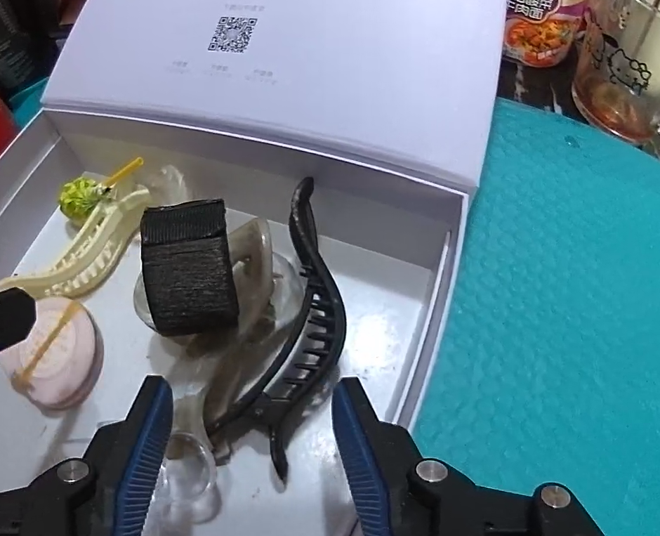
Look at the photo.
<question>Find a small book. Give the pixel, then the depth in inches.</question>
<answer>Not visible.</answer>
<question>Which is farther out, the surface at column 540, row 36 or the box floor seen at column 375, row 336?</question>
<answer>The surface at column 540, row 36.</answer>
